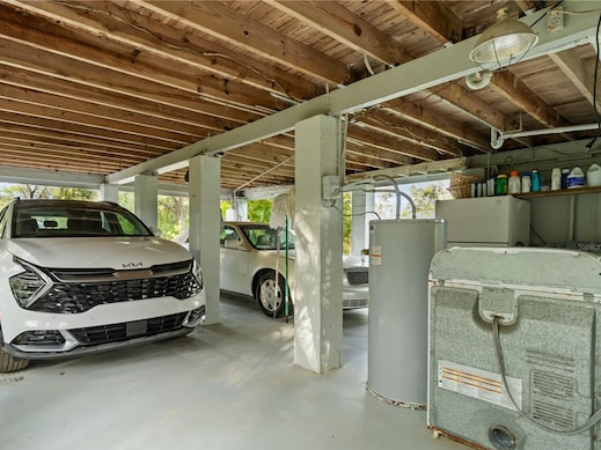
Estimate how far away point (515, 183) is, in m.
5.039
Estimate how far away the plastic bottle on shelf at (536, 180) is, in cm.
489.1
